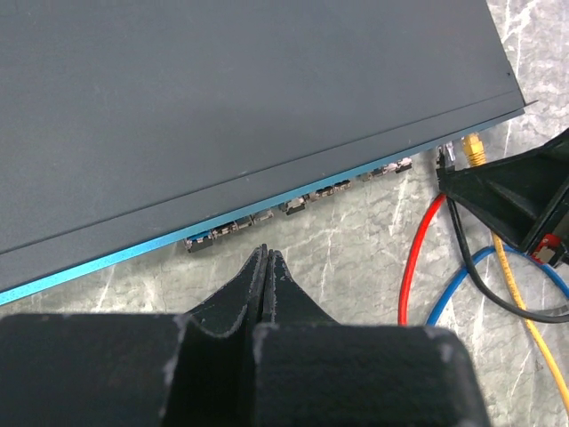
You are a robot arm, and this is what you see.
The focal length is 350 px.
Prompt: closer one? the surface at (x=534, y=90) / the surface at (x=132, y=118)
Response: The surface at (x=132, y=118)

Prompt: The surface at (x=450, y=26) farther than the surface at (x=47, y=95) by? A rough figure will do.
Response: ~0.11m

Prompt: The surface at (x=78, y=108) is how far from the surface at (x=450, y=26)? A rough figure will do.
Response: ~0.27m

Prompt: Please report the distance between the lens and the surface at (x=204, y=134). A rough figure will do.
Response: ~0.18m

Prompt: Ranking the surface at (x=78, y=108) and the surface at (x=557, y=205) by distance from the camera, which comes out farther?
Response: The surface at (x=557, y=205)

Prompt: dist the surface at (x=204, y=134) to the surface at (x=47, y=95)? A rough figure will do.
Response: ~0.07m

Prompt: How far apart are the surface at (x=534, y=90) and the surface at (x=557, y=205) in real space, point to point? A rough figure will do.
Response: ~0.24m

